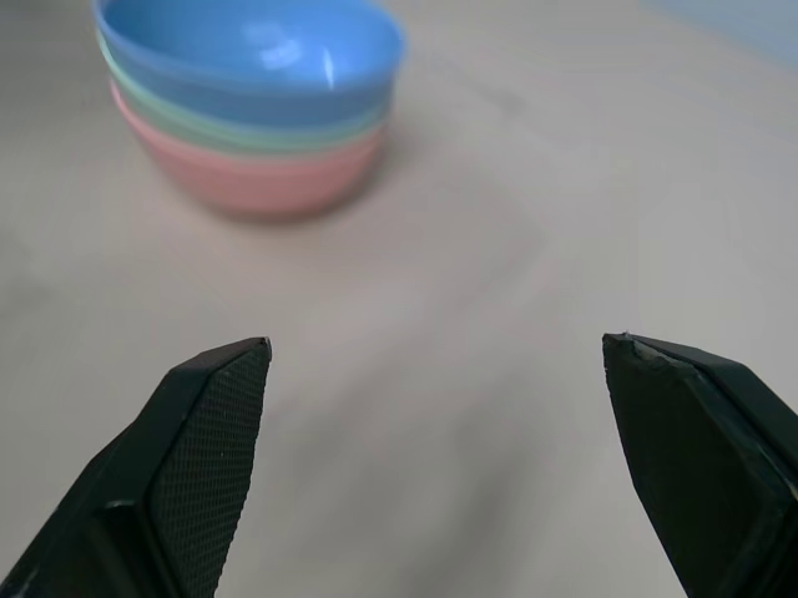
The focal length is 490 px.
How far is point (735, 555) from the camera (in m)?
0.06
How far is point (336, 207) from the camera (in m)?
0.26
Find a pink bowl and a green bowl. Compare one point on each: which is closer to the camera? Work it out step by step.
Pink bowl: pixel (294, 186), depth ≈ 22.4 cm
Green bowl: pixel (220, 136), depth ≈ 19.8 cm
Comparison: 19.8 < 22.4
Closer: green bowl
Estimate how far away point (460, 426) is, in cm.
18.9
